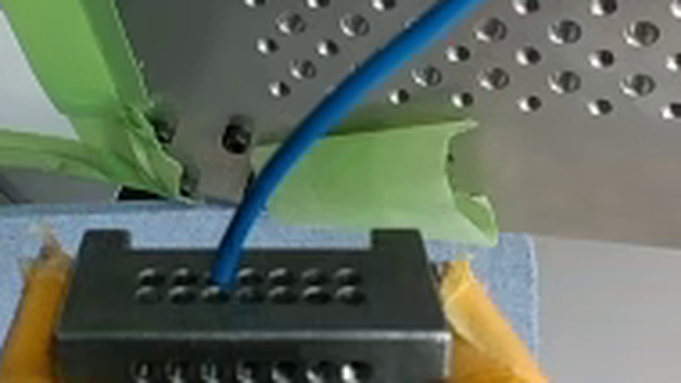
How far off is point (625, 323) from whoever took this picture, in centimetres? 52.3 cm
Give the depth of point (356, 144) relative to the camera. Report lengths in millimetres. 366 mm
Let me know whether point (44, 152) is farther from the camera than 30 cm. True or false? true
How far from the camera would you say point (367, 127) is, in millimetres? 363 mm
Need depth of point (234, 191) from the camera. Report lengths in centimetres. 40.7 cm
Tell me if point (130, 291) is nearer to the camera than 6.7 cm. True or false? false
